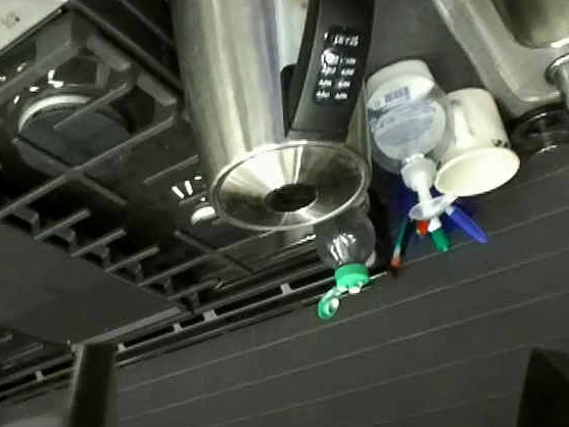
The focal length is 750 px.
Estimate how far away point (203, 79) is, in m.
0.552
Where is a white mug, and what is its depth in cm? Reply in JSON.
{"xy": [477, 161], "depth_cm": 75.4}
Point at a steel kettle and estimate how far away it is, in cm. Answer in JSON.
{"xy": [287, 172], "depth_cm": 51.5}
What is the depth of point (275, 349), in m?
1.057
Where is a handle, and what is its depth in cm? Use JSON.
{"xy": [328, 80], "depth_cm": 46.6}
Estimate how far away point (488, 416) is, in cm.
85.4
